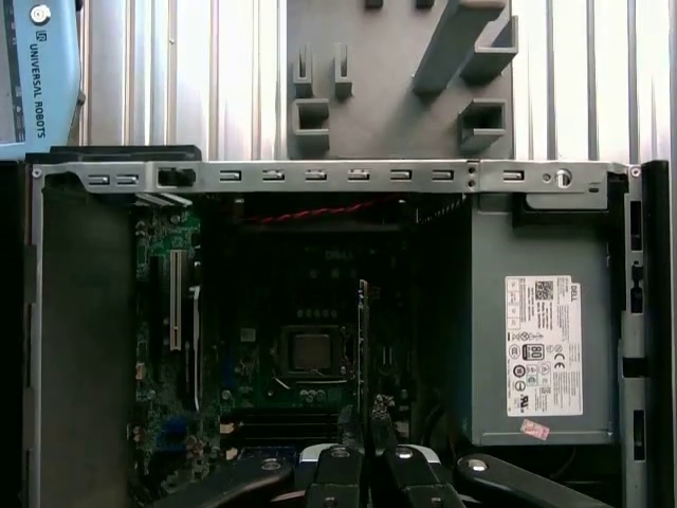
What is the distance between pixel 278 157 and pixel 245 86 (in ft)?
0.243

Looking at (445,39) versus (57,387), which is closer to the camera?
(57,387)

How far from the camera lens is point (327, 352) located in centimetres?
36.7

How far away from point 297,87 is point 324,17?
0.078 m

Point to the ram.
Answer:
[363, 339]

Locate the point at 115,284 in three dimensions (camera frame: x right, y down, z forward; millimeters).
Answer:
(-183, 20, 345)

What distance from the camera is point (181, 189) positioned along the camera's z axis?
217 mm

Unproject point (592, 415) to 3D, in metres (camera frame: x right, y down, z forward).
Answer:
(0.142, 0.086, 0.230)

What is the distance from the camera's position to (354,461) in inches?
4.42

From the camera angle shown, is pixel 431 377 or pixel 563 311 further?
pixel 431 377

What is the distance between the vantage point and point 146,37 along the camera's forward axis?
38.8cm

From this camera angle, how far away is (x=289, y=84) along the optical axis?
38.4 centimetres

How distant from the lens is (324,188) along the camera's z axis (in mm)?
217

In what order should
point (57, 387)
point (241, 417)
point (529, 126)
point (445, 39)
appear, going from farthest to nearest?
point (529, 126), point (241, 417), point (445, 39), point (57, 387)

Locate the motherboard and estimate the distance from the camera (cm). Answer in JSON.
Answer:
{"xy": [159, 349], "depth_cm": 36.6}

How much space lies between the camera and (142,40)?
15.29 inches

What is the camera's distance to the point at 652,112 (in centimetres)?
39.0

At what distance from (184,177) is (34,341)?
11.9cm

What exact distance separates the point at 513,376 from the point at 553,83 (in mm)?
299

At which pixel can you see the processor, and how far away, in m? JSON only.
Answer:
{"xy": [311, 355], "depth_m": 0.366}
